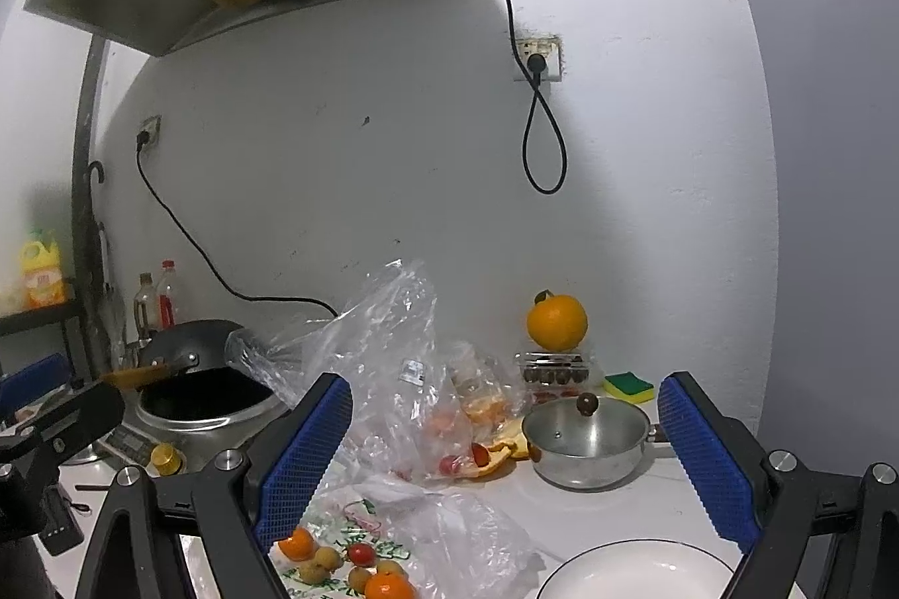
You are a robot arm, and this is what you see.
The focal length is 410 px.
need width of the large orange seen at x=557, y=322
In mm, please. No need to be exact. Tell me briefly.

Probably around 100 mm.

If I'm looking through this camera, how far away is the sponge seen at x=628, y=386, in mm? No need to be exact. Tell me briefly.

699 mm, roughly.

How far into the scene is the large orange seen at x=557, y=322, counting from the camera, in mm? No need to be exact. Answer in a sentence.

Its depth is about 619 mm.

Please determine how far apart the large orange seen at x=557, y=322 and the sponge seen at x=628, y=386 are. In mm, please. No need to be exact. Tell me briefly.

Straight line: 217 mm.

